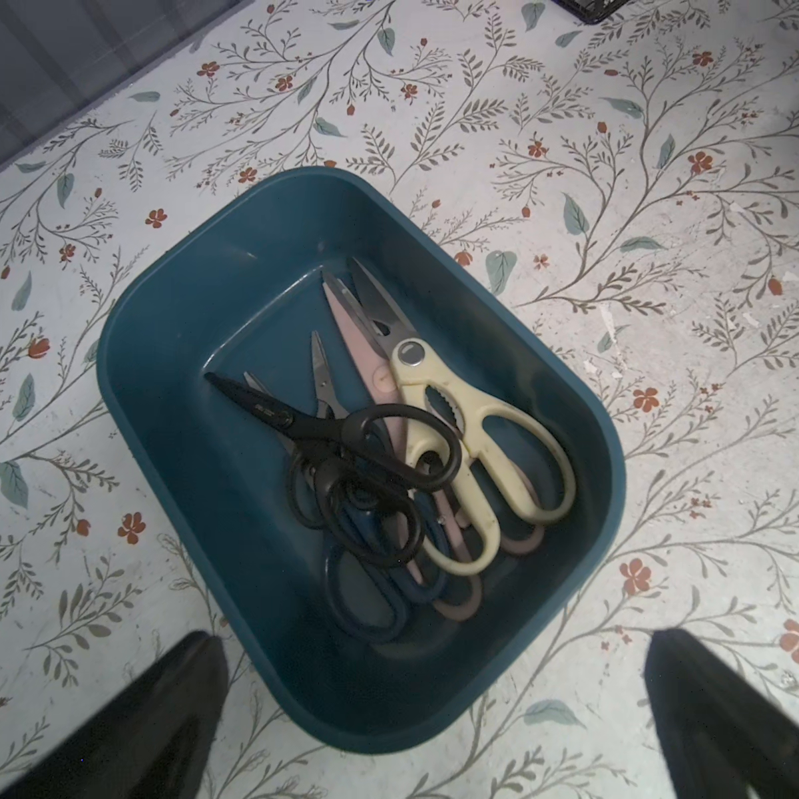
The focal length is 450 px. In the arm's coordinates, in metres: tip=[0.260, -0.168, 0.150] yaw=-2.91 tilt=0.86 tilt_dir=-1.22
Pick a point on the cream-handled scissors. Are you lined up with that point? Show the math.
Cream-handled scissors: at (419, 373)
Spot straight below the gripper: (467, 616)
Offset right in the picture ≈ -0.022 m
Offset up in the picture ≈ 0.115 m
Picture right, in the arm's axes = (cos(yaw), sin(yaw)) = (cos(-2.91), sin(-2.91)) = (-0.973, -0.230)
Picture up, in the arm's axes = (-sin(yaw), cos(yaw)) = (0.230, -0.973)
Move = offset right × picture right + offset up × picture up = -0.022 × (-0.973, -0.230) + 0.115 × (0.230, -0.973) = (0.048, -0.107) m
New position = tip + move = (0.260, -0.168) + (0.048, -0.107) = (0.308, -0.275) m
Distance to move = √(0.048² + (-0.107)²) = 0.117 m
Lined up (within 0.02 m)? 0.117 ≥ 0.02, so no
